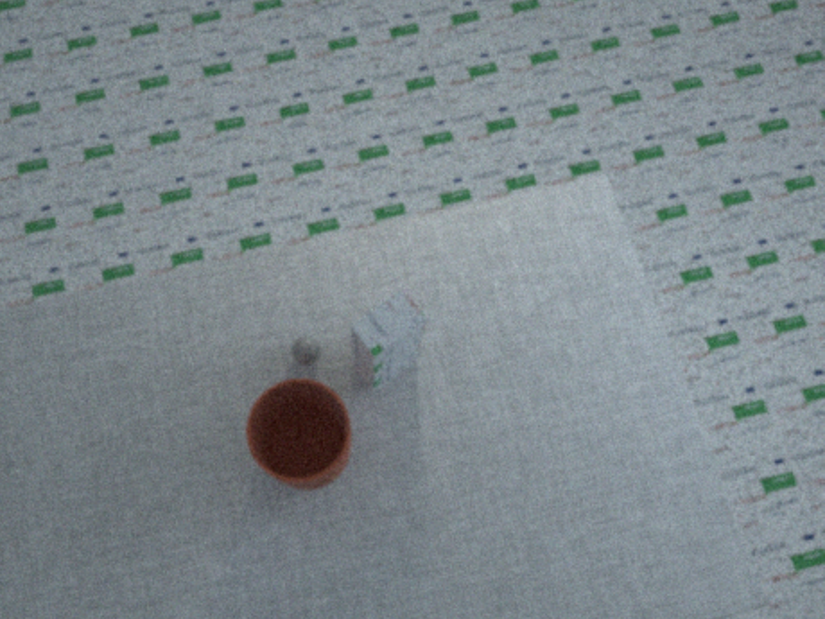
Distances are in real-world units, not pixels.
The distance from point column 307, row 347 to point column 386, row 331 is 17.8cm.
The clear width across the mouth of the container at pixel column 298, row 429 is 11.0cm.
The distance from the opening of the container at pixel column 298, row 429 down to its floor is 13.8cm.
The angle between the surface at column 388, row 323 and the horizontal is 0 deg.
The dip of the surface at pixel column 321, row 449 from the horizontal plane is 0 deg.
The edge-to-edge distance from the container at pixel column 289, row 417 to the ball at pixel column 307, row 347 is 5.0cm.
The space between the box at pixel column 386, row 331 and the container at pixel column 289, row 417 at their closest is 5.4cm.
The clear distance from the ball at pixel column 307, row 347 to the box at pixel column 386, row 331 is 4.5cm.
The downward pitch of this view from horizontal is 71 deg.
